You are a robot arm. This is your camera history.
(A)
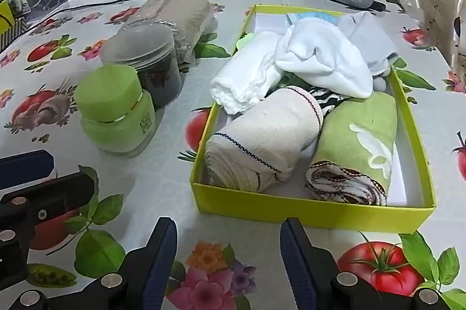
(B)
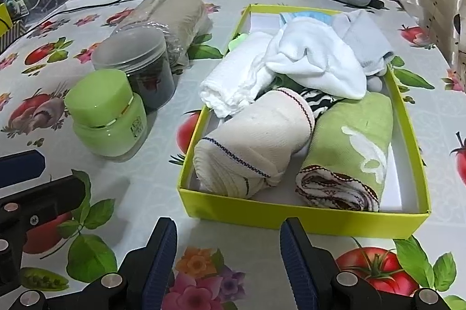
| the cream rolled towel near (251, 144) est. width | 1.9 in. |
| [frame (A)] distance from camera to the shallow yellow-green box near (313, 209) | 6.1 in. |
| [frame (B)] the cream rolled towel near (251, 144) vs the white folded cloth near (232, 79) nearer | The cream rolled towel. |
